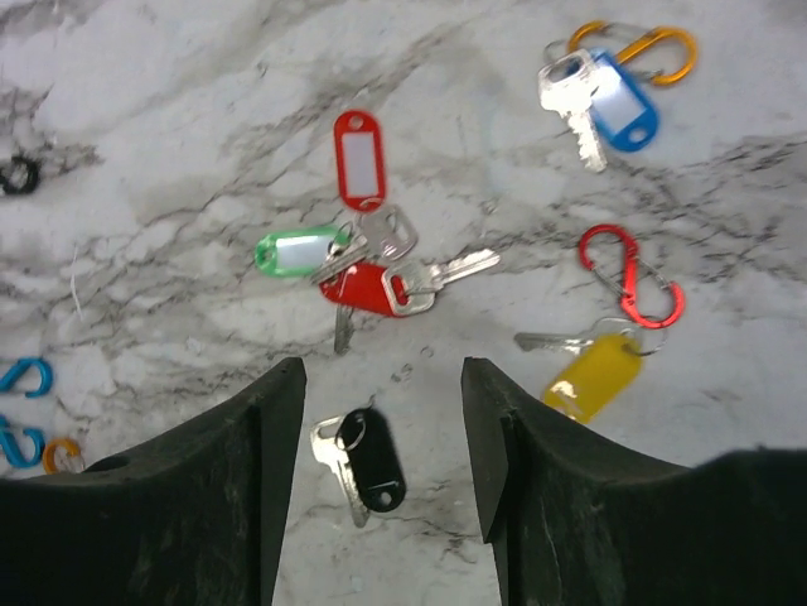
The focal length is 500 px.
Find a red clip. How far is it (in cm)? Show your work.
Position in the image: (626, 291)
Opposite edges: (587, 231), (674, 322)
Span in the image = √((674 - 587)² + (322 - 231)²) = 126 px
Real span ≈ 5.2 cm
Distance from the camera = focal length · real span / span in the image = 500 · 5.2 / 126 = 20.6 cm
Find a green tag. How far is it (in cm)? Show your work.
Position in the image: (284, 253)
Opposite edges: (299, 230), (305, 274)
Span in the image = √((305 - 299)² + (274 - 230)²) = 44 px
Real span ≈ 2.2 cm
Distance from the camera = focal length · real span / span in the image = 500 · 2.2 / 44 = 25.0 cm
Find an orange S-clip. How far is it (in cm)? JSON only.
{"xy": [648, 37], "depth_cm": 20.8}
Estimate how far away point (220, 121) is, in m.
0.255
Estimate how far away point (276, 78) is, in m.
0.249
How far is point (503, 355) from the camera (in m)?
0.221
